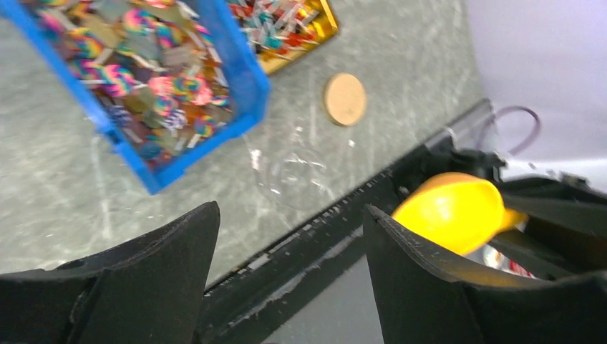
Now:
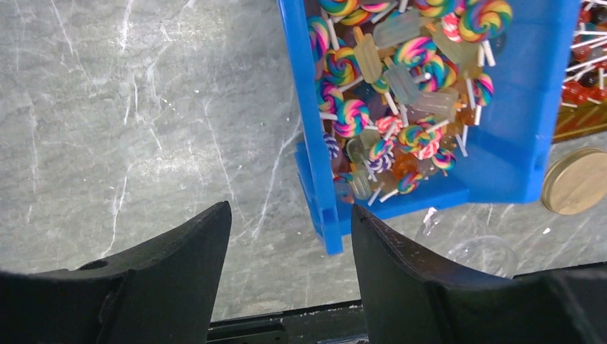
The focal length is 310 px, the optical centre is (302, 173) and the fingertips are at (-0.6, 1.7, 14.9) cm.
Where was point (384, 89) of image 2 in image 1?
[130, 52]
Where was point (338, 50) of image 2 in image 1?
[73, 30]
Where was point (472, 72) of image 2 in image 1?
[189, 27]
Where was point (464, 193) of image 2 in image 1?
[248, 118]
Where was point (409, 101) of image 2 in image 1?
[157, 58]
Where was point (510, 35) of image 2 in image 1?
out of view
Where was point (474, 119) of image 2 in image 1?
[214, 58]
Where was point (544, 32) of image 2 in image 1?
out of view
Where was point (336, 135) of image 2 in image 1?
[109, 97]
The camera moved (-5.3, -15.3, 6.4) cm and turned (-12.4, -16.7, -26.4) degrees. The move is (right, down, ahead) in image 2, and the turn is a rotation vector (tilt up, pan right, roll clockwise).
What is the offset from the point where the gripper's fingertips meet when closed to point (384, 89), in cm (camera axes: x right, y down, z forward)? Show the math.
Same point in image 1: (130, 52)
Lens distortion: small
Without the rotation = (130, 52) rotated by (12.4, 16.7, 26.4) degrees = (304, -66)
Parallax in y = -66 - 89 = -155 px
Pixels from centre = -66 - 173 = -239 px
Depth = (focal length * move down - pixels from centre * move ahead) / parallax = (310 * (-15.3) - (-239) * 6.4) / (-155) = (-4743 - (-1529.6)) / (-155) = -3213.4 / (-155) = 20.7 cm
Right of the camera = (x - centre x) * depth / focal length = (384 - 302) * 20.7 / 310 = 5.5 cm
Down from the camera = (y - centre y) * depth / focal length = (89 - 173) * 20.7 / 310 = -5.6 cm
Offset = (right, down, depth) - fingertips = (5.5, -5.6, 20.7) - (-0.6, 1.7, 14.9) = (6.1, -7.3, 5.8) cm
If I closed now, would that point be between the fingertips? no
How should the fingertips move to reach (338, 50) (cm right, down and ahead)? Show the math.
Same point in image 1: (73, 30)
Lens distortion: small
Without the rotation = (73, 30) rotated by (12.4, 16.7, 26.4) degrees = (263, -108)
Parallax in y = -108 - 50 = -158 px
Pixels from centre = -108 - 173 = -281 px
Depth = (focal length * move down - pixels from centre * move ahead) / parallax = (310 * (-15.3) - (-281) * 6.4) / (-158) = (-4743 - (-1798.4)) / (-158) = -2944.6 / (-158) = 18.6 cm
Right of the camera = (x - centre x) * depth / focal length = (338 - 302) * 18.6 / 310 = 2.2 cm
Down from the camera = (y - centre y) * depth / focal length = (50 - 173) * 18.6 / 310 = -7.4 cm
Offset = (right, down, depth) - fingertips = (2.2, -7.4, 18.6) - (-0.6, 1.7, 14.9) = (2.8, -9.1, 3.7) cm
If I closed now, would that point be between the fingertips? no
